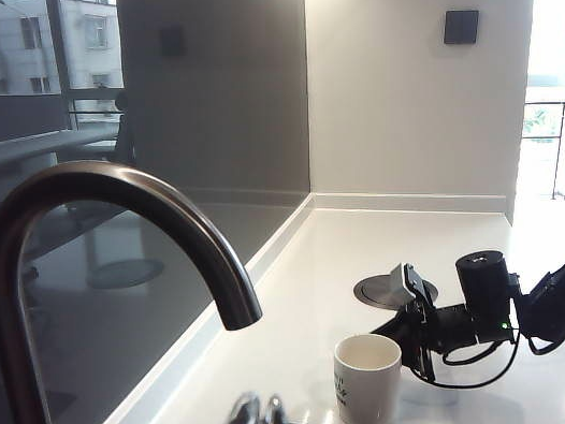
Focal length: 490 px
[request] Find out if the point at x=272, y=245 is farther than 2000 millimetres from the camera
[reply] No.
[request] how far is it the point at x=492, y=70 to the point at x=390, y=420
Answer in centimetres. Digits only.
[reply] 114.1
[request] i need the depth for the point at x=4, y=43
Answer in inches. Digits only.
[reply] 18.8
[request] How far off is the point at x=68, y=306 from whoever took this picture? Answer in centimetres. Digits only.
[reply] 55.3
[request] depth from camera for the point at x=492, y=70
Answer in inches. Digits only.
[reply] 55.3
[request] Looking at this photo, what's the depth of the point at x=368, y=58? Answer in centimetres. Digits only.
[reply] 146.5
